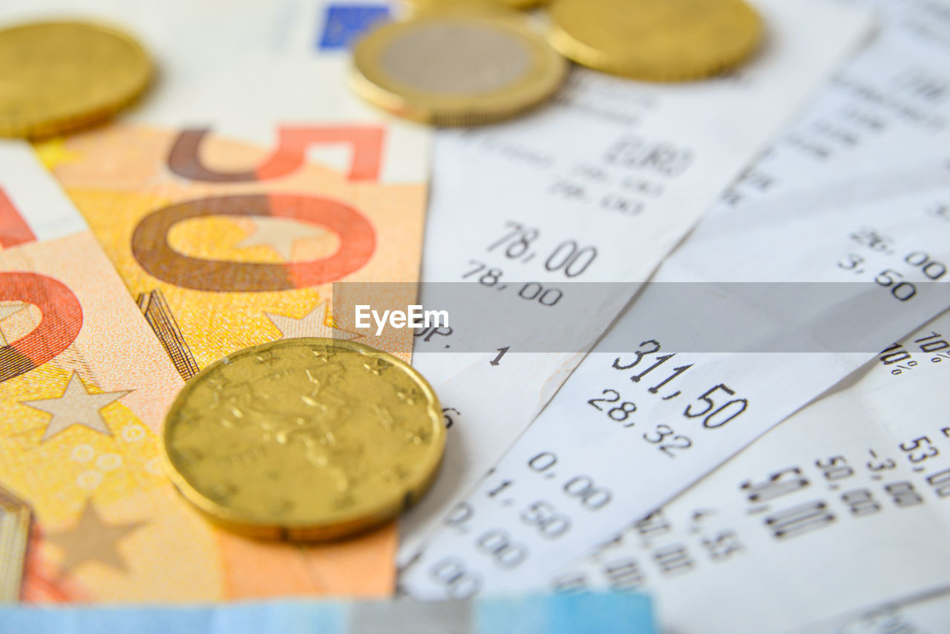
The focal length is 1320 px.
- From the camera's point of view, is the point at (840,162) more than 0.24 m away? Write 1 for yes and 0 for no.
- 0
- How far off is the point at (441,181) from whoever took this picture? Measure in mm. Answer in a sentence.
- Seen from the camera, the point at (441,181) lies at a depth of 129 mm.
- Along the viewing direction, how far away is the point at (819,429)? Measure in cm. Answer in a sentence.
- The camera sees the point at (819,429) at a depth of 10 cm.
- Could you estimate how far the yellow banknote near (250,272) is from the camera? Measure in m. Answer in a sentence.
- Seen from the camera, the yellow banknote near (250,272) lies at a depth of 0.12 m.
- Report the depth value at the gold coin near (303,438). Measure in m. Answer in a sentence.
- The gold coin near (303,438) has a depth from the camera of 0.10 m.
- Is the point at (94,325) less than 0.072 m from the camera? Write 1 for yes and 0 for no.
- 0
